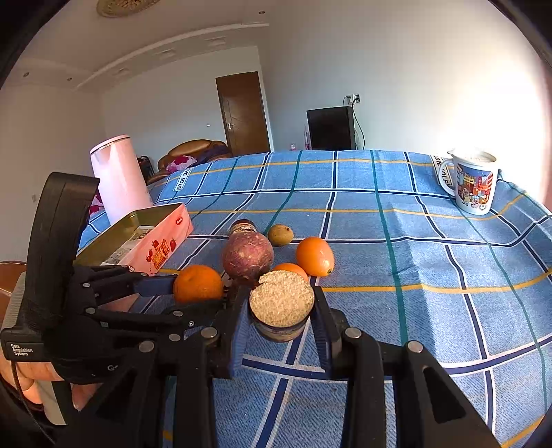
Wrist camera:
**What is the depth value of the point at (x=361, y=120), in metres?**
Approximately 1.430m

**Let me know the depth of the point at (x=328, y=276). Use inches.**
Approximately 7.6in

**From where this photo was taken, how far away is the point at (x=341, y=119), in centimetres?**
Approximately 142.4cm

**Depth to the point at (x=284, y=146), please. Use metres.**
Approximately 3.618m

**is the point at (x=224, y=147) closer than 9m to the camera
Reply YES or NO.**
YES

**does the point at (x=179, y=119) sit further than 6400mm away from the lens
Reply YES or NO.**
NO

